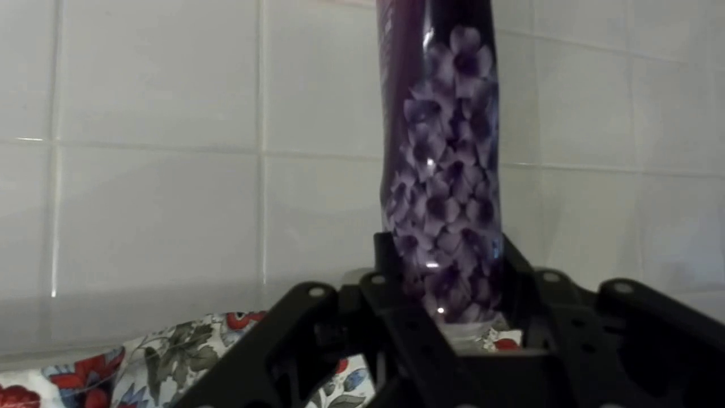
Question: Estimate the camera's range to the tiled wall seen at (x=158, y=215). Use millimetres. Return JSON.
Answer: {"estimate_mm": 245}

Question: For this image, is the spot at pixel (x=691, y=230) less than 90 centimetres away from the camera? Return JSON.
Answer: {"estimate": true}

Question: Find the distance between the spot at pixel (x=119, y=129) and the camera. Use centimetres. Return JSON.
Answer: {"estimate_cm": 24.0}

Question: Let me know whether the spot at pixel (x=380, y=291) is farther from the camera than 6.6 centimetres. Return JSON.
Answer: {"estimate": true}

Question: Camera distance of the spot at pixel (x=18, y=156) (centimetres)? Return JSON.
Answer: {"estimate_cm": 22.3}

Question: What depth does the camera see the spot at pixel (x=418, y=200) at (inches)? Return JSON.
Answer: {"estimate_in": 5.7}

